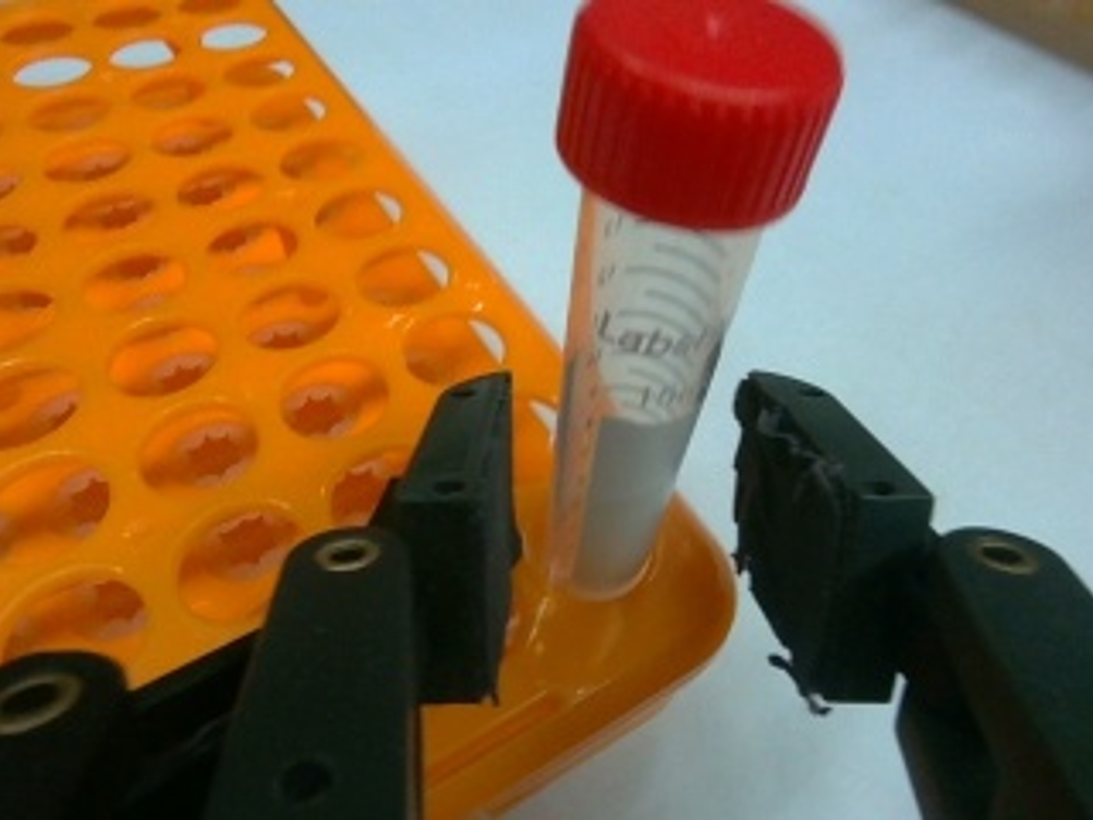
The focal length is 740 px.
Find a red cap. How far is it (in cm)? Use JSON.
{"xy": [701, 76], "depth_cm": 5.0}
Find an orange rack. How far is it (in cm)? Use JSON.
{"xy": [169, 298], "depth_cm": 13.7}
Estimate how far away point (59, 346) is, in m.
0.128
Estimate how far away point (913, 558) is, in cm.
7.3
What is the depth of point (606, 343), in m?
0.070
